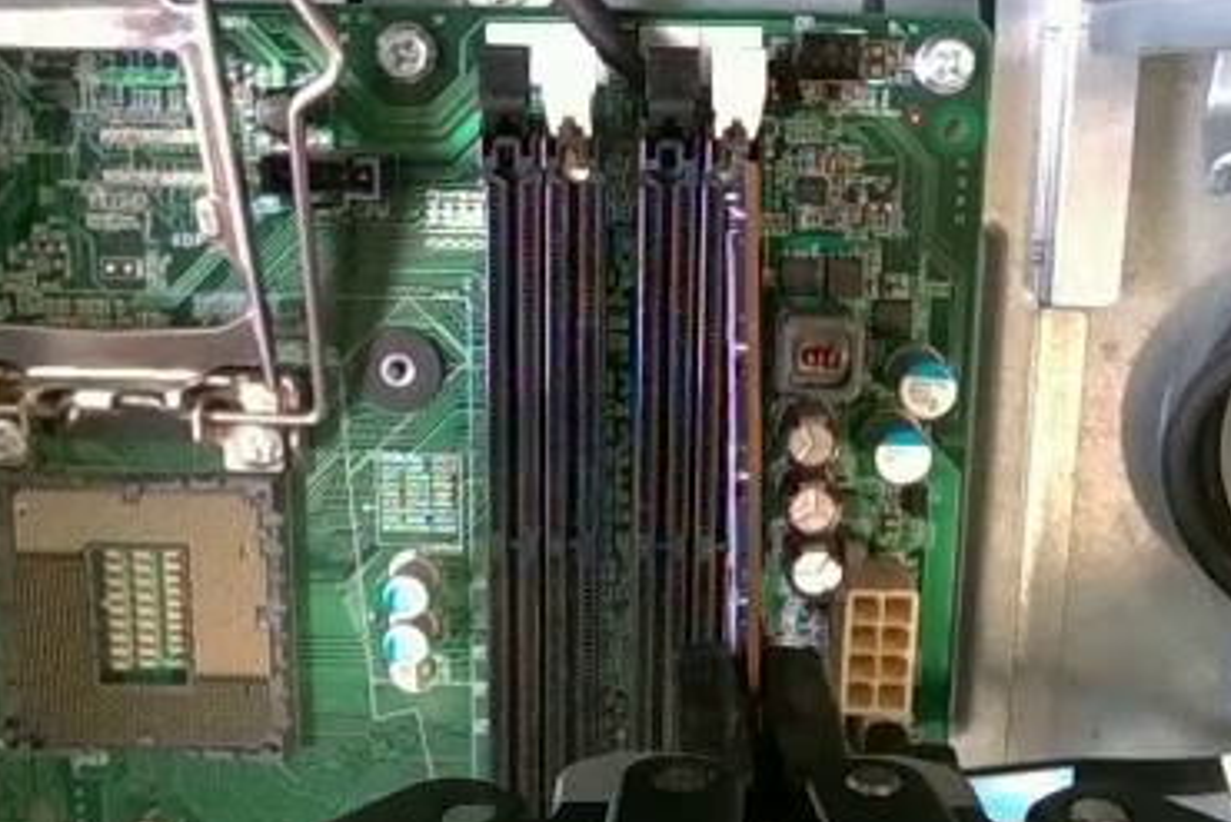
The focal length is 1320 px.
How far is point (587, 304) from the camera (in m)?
0.178
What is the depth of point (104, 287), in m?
0.183
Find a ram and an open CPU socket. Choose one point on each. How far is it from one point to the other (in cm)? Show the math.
Ram: at (753, 517), depth ≈ 17.4 cm
Open CPU socket: at (141, 617), depth ≈ 19.1 cm
Gap across the image ≈ 9.0 cm
Depth gap = 19.1 - 17.4 = 1.7 cm
Straight-line distance = sqrt(gap across the image^2 + depth gap^2) = sqrt(9.0^2 + 1.7^2) = 9.2 cm
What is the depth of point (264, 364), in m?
0.174
